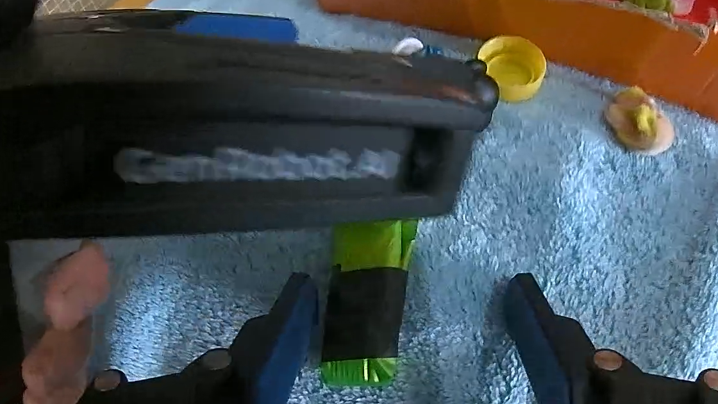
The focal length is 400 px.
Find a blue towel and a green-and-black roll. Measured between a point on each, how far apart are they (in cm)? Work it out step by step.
Blue towel: at (669, 259), depth ≈ 11.8 cm
Green-and-black roll: at (366, 310), depth ≈ 11.1 cm
Gap in the image plane ≈ 10.6 cm
Depth gap = 11.8 − 11.1 = 0.7 cm
Straight-line distance = √(gap in the image plane² + depth gap²) = √(10.6² + 0.7²) = 10.6 cm
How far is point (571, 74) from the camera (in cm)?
17.2
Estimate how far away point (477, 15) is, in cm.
17.0
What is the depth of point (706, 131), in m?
0.145
